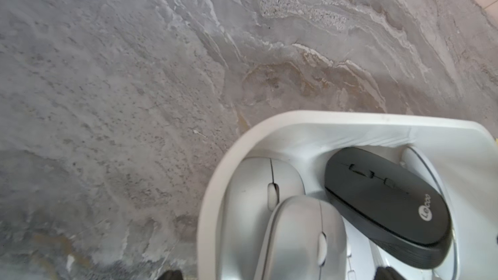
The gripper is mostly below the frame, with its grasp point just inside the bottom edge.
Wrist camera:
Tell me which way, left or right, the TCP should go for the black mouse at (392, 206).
The black mouse at (392, 206)? right.

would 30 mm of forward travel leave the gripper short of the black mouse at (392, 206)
Yes

